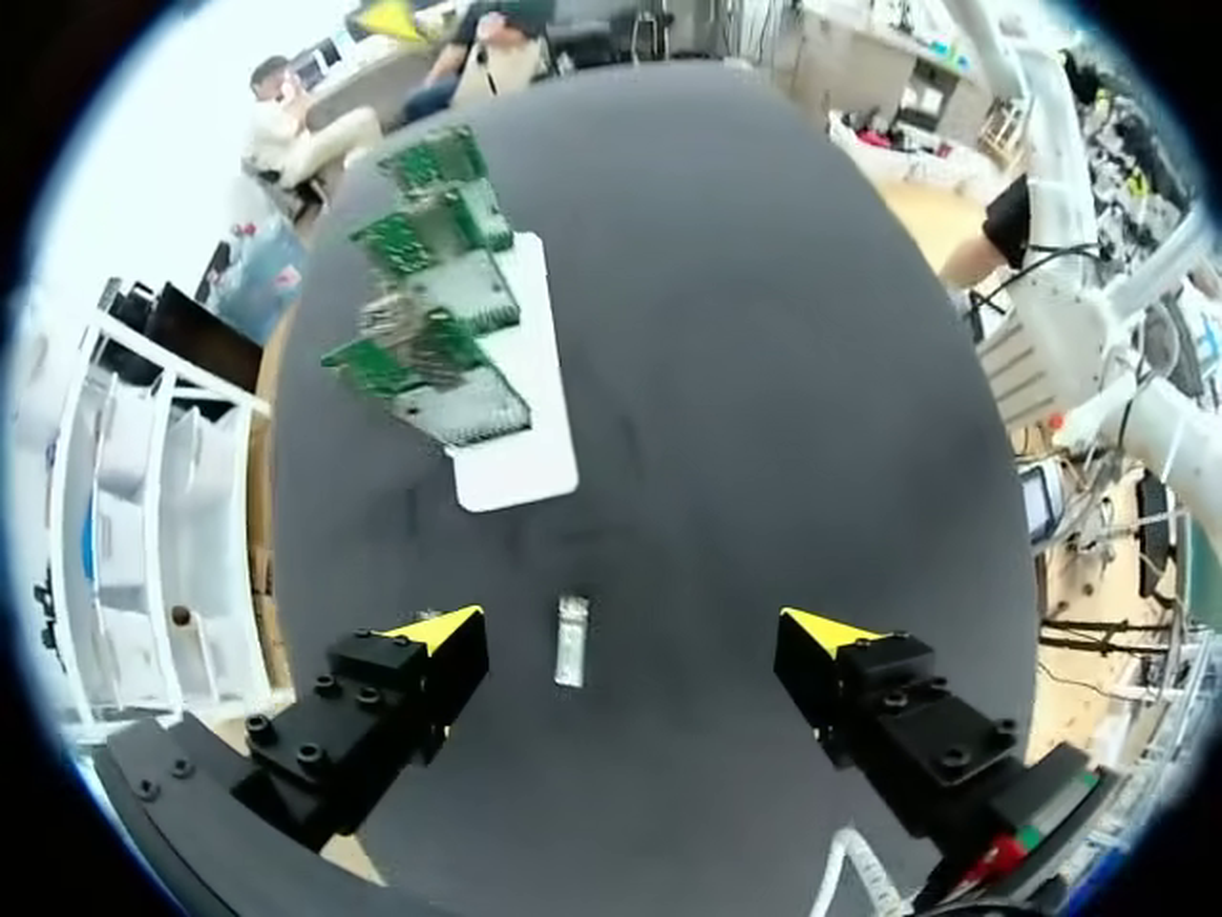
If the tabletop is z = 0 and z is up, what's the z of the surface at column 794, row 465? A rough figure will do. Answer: About 0 cm.
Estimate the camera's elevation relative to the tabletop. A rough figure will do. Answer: About 25 cm.
